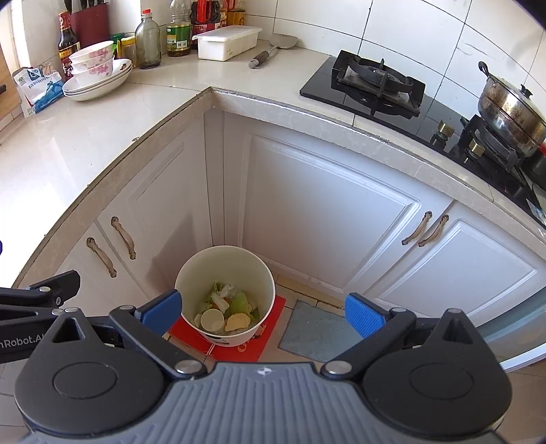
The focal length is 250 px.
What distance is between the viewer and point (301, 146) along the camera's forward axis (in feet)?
1.783

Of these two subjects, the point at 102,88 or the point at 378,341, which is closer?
the point at 378,341

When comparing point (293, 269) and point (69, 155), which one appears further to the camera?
point (293, 269)

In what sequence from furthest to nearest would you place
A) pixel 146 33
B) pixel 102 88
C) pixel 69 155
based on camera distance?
pixel 146 33 > pixel 102 88 > pixel 69 155

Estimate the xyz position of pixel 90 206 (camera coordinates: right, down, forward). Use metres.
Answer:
(-0.237, -0.039, 0.285)

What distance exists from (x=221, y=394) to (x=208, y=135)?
66.7 cm

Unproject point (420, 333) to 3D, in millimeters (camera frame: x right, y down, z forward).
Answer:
(58, 37, 77)

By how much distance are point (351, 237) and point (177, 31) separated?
2.575 feet

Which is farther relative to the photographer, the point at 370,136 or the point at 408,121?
the point at 408,121

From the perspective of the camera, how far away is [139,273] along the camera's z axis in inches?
22.44

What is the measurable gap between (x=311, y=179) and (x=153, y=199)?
14.77 inches

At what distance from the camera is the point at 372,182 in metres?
0.537

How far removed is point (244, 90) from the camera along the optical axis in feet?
1.476

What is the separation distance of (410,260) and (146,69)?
0.923m

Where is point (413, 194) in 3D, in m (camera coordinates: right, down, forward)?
(0.339, -0.093, 0.506)

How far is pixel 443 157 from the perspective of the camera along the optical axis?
418mm

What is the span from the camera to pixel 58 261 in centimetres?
24.8

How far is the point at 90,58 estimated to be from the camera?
333 mm

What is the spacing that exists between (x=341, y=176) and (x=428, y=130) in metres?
0.247

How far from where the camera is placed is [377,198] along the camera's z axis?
22.21 inches

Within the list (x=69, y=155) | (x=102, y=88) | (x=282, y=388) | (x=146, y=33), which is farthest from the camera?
(x=146, y=33)

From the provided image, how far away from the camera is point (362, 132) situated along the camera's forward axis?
1.376 ft

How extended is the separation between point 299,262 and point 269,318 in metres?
0.229
